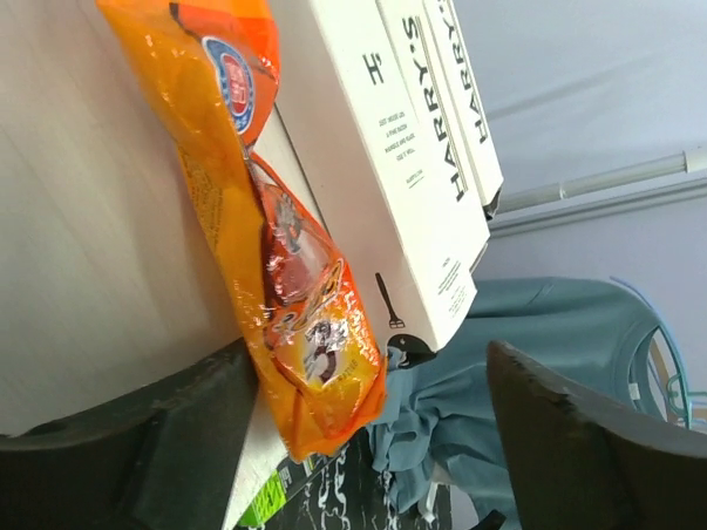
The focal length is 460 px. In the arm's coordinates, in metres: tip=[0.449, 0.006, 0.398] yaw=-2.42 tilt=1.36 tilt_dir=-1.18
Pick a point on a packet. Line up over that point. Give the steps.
Packet: at (202, 55)
Going straight down, the gripper lands at: (328, 349)
Offset right in the image ≈ -0.079 m
Offset up in the image ≈ 0.050 m
Image right, in the arm's axes = (cos(yaw), sin(yaw)) = (cos(-2.42), sin(-2.42)) = (-0.751, -0.661)
Image up, in the arm's axes = (-sin(yaw), cos(yaw)) = (0.661, -0.751)
Move = offset right × image right + offset up × image up = -0.079 × (-0.751, -0.661) + 0.050 × (0.661, -0.751) = (0.092, 0.015) m
New position = tip + move = (0.449, 0.006) + (0.092, 0.015) = (0.541, 0.021) m
Length of the move = √(0.092² + 0.015²) = 0.093 m
Already lined up (within 0.02 m)? 0.093 ≥ 0.02, so no
